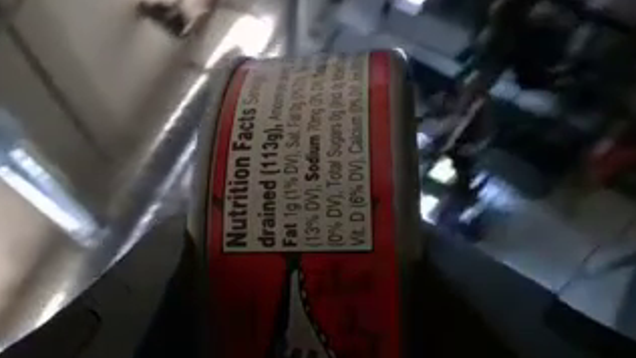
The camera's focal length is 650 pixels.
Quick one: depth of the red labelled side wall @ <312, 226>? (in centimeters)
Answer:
9.4
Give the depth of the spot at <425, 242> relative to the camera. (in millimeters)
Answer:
95
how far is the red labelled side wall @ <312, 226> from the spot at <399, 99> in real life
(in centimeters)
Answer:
2.6
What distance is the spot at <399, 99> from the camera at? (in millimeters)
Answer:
106
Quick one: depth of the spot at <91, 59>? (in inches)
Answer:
131.6
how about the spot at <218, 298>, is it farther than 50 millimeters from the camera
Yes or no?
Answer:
Yes
